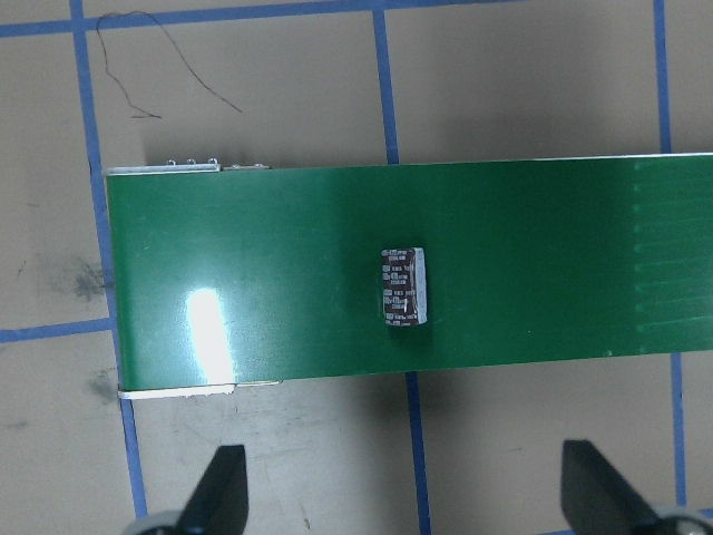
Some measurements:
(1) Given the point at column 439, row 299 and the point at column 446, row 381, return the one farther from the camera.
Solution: The point at column 446, row 381.
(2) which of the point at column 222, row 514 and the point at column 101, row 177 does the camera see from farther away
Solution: The point at column 101, row 177.
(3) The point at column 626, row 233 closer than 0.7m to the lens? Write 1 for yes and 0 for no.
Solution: 1
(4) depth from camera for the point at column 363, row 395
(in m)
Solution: Approximately 0.45m.
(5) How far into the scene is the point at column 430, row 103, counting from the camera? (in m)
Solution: Approximately 0.44m.
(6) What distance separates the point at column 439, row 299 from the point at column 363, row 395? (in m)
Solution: Approximately 0.12m.
